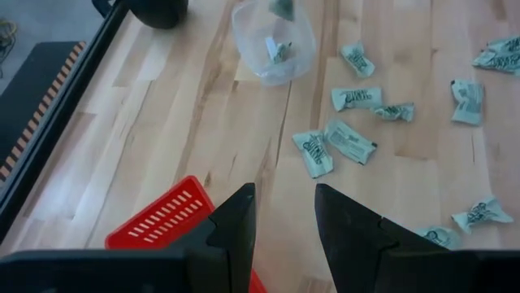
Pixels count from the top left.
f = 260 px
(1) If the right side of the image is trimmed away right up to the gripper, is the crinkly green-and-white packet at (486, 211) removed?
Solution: yes
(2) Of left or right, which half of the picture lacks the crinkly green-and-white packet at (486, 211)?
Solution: left
